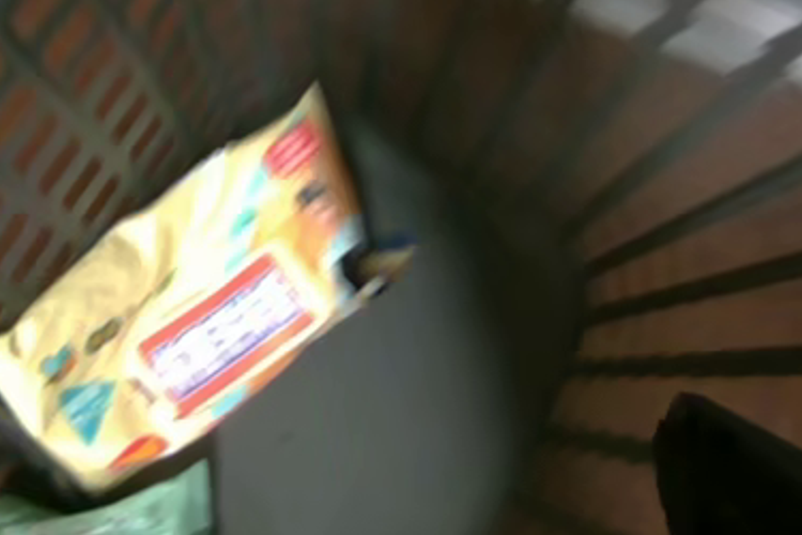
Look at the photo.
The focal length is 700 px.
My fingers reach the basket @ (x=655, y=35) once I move 13 cm right, 1 cm up and 18 cm forward.
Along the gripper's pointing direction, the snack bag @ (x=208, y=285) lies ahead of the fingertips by 21 cm.
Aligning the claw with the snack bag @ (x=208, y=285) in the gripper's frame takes 5 cm left and 12 cm down.
